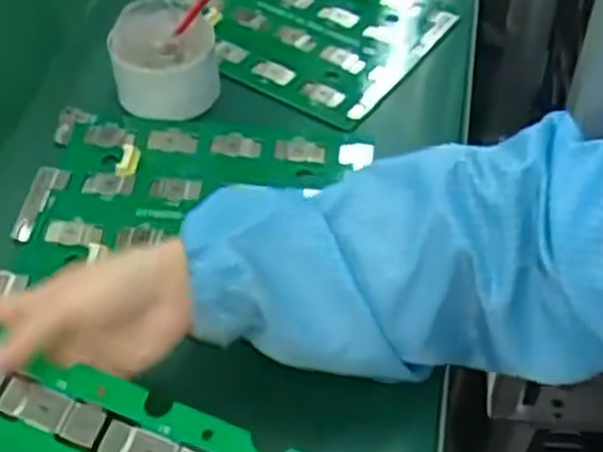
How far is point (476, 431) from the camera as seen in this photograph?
103.9cm

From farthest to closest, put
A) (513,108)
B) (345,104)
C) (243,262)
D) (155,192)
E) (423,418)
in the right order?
(513,108), (345,104), (155,192), (423,418), (243,262)

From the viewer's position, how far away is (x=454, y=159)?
0.413 meters

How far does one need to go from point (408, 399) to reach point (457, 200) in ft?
0.439

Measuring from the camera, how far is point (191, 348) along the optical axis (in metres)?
0.458

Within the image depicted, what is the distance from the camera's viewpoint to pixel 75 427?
40.5cm

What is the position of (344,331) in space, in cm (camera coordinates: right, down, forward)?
(2.3, 5.6, 41.4)

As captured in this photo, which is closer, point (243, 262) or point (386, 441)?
point (243, 262)

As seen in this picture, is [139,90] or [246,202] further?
[139,90]

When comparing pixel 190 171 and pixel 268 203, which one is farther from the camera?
pixel 190 171

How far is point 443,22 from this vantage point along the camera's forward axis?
75.0cm

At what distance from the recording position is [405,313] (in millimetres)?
420

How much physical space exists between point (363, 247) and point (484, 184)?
69 millimetres

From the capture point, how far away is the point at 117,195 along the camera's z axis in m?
0.579

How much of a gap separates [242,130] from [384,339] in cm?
27.0

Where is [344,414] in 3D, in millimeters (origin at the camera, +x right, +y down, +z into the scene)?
(26, 115, 475)

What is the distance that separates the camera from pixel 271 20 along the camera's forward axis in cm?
74.5

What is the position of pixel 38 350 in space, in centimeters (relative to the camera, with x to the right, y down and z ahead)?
(-14.2, 6.7, 42.1)

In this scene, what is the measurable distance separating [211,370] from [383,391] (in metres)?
0.104

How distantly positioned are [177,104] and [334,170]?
146mm

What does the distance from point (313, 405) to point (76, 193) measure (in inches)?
9.81

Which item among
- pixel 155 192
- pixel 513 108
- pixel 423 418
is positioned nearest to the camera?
pixel 423 418

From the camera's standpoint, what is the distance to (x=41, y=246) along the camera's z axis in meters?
0.555
